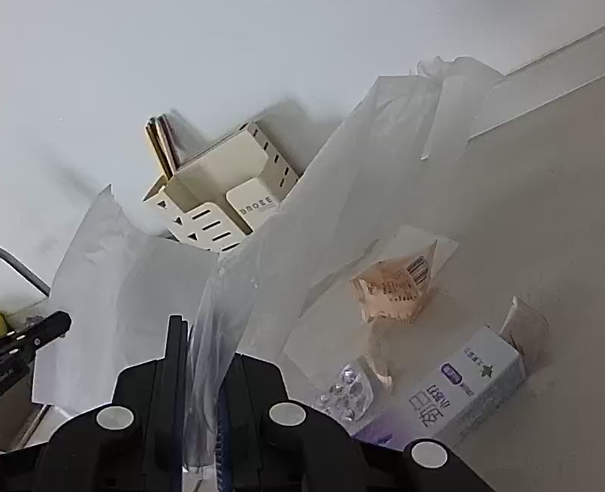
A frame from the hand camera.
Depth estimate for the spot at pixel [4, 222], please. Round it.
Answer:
101 centimeters
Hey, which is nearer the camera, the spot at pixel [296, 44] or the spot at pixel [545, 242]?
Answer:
The spot at pixel [545, 242]
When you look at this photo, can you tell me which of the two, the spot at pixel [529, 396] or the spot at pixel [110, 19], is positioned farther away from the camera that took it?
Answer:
The spot at pixel [110, 19]
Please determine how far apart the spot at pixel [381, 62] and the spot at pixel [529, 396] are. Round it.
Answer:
43 centimeters
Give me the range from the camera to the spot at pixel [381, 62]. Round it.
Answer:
55 centimeters
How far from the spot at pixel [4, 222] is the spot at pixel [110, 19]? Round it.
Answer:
71 centimeters
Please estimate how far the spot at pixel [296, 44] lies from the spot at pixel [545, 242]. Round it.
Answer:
38 centimeters
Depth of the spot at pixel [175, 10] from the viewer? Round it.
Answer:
55 centimeters
